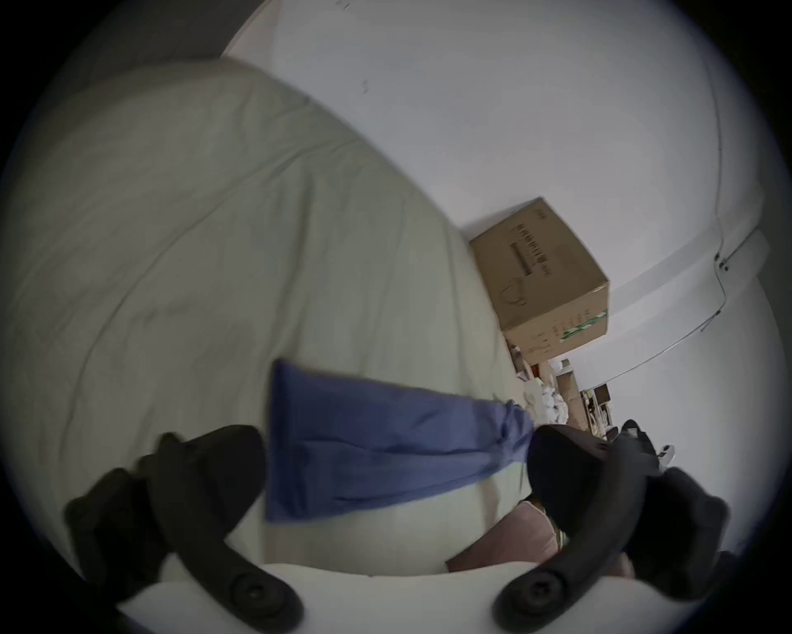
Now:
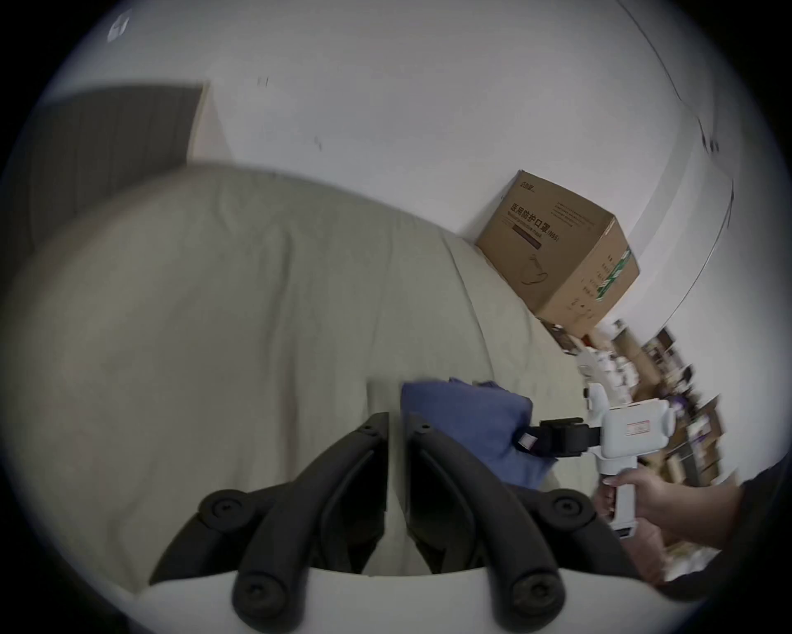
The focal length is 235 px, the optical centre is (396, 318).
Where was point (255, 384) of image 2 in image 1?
[253, 355]
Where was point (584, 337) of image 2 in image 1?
[534, 366]
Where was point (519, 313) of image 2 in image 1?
[491, 326]
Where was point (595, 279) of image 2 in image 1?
[566, 323]
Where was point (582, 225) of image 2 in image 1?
[576, 274]
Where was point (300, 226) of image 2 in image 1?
[322, 169]
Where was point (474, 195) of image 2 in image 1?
[489, 200]
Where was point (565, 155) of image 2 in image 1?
[587, 202]
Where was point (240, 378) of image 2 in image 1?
[236, 344]
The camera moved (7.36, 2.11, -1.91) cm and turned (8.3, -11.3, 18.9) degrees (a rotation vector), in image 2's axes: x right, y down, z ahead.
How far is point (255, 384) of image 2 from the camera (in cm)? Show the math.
In image 1: (253, 355)
Lens distortion: too large to triangulate
Depth ≈ 19.5 cm
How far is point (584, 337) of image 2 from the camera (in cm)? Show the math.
In image 1: (534, 366)
Lens distortion: too large to triangulate
Depth ≈ 98.3 cm
